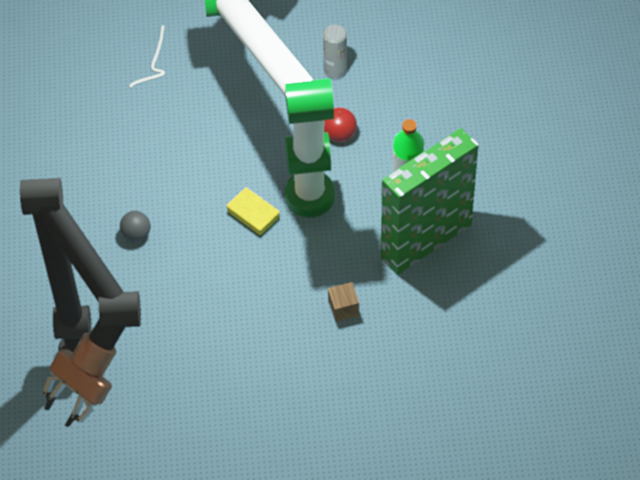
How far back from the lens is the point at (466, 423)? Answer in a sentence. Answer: The point at (466, 423) is at a depth of 3.80 m.
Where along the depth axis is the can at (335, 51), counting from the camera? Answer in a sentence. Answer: The depth of the can at (335, 51) is 4.20 m.
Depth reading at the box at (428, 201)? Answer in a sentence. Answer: From the viewpoint of this photo, the box at (428, 201) is 3.85 m away.
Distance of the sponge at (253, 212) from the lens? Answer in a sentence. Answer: The camera is separated from the sponge at (253, 212) by 4.06 m.
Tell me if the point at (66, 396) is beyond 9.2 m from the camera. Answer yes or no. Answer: No
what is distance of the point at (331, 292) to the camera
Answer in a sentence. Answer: The estimated depth of the point at (331, 292) from the camera is 3.92 m.
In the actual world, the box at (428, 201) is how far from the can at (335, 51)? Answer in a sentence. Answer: The straight-line distance between the box at (428, 201) and the can at (335, 51) is 0.52 m.
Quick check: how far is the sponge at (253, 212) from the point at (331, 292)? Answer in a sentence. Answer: From the sponge at (253, 212) to the point at (331, 292) it is 0.27 m.
